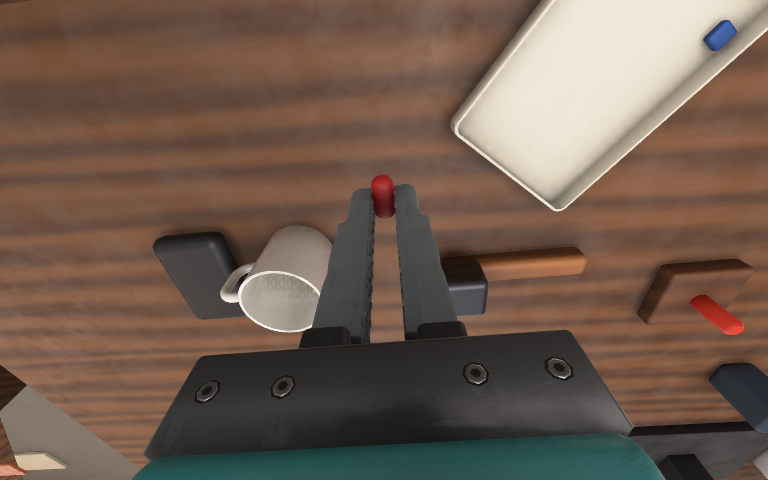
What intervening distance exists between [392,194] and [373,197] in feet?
0.033

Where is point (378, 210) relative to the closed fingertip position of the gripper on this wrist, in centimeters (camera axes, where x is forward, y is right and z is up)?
(-0.9, -0.3, -0.7)

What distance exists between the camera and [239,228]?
0.371 metres

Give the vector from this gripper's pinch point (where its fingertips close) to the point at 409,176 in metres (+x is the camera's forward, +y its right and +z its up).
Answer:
(0.167, 0.029, 0.049)

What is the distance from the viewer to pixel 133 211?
35.8cm

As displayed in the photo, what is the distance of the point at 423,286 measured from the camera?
0.297 ft

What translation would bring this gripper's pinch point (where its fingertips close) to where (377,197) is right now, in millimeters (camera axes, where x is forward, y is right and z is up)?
(-13, -4, 0)

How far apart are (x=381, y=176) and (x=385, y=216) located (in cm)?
2.2

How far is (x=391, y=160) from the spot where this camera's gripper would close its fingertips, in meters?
0.170

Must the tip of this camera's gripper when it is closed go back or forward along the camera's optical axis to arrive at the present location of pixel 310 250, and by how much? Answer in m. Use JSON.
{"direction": "forward", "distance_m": 0.165}

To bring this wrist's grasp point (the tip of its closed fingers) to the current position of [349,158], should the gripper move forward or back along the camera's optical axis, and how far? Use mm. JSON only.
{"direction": "forward", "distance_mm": 156}

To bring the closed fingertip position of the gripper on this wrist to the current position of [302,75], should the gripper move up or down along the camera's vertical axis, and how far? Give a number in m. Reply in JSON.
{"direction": "up", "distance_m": 0.133}

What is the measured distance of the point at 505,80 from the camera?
0.278 meters

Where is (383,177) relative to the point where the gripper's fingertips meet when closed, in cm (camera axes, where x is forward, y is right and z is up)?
(-1.6, 0.0, 0.9)

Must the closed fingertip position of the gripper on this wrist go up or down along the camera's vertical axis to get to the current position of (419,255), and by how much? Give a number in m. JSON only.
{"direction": "down", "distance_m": 0.028}

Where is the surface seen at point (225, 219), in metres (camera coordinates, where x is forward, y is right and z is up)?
(0.364, -0.196, 0.025)

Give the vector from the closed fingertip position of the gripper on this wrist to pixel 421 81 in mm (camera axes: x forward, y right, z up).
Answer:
(115, 36, 129)

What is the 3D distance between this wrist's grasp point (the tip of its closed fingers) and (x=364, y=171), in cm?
17.4

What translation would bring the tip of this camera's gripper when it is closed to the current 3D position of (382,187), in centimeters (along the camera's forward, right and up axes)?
(-1.7, -0.1, 0.4)
